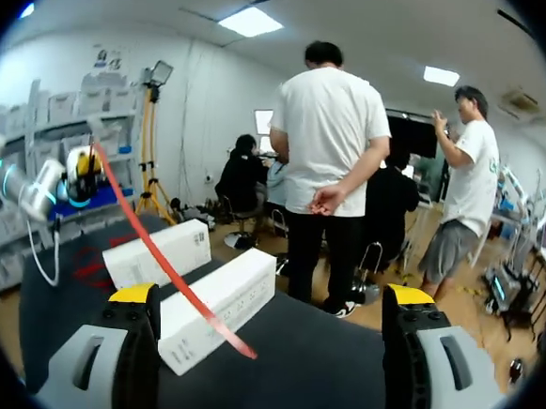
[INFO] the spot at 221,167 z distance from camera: 123.9 inches
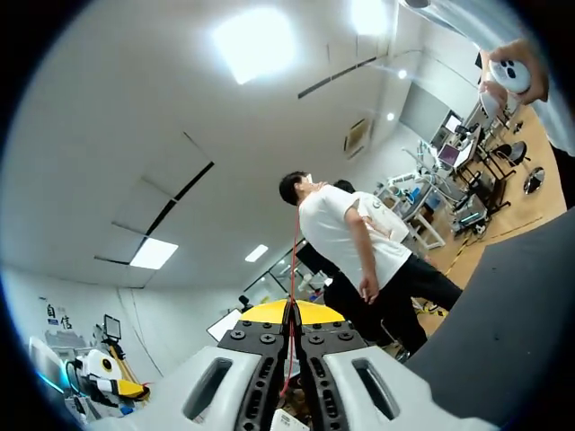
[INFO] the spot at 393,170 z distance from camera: 173.6 inches
